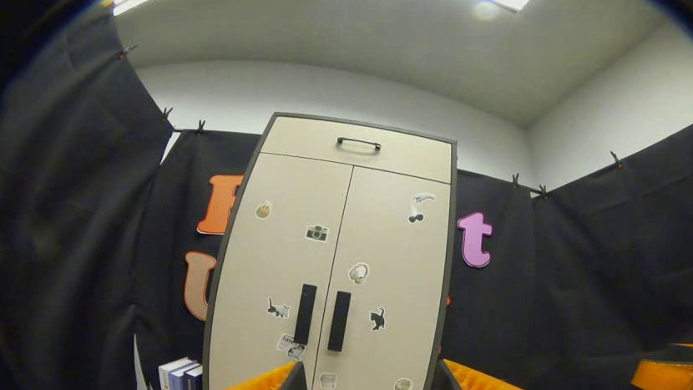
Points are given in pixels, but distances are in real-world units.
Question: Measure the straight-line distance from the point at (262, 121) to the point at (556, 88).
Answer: Approximately 94.5 inches

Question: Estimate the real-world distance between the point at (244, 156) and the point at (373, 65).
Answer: Approximately 60.5 inches

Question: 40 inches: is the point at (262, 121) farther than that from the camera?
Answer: Yes

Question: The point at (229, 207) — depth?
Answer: Approximately 41.3 inches

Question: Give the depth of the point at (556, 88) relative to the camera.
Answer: Approximately 63.1 inches

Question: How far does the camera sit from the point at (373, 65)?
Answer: Approximately 80.7 inches

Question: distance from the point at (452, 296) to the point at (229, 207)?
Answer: Approximately 39.7 inches

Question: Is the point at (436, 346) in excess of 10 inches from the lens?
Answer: Yes

